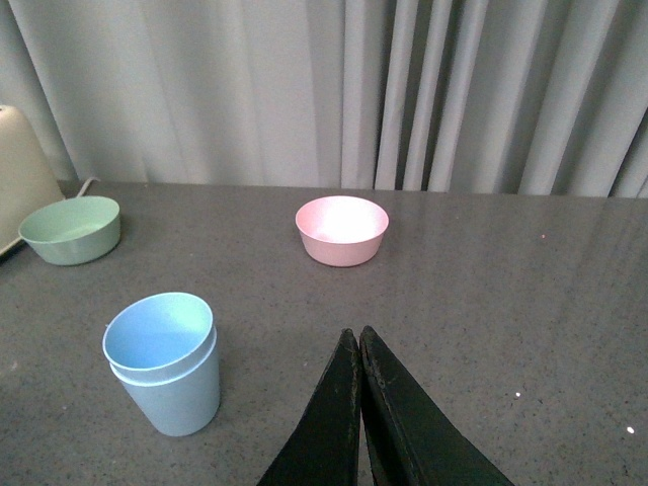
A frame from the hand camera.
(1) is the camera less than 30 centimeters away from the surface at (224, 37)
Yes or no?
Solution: No
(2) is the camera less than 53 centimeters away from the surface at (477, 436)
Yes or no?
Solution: Yes
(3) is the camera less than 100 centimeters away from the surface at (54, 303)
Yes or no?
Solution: Yes
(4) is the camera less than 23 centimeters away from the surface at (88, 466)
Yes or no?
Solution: No
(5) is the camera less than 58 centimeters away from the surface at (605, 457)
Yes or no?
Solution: Yes
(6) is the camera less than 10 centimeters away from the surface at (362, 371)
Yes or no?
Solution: Yes
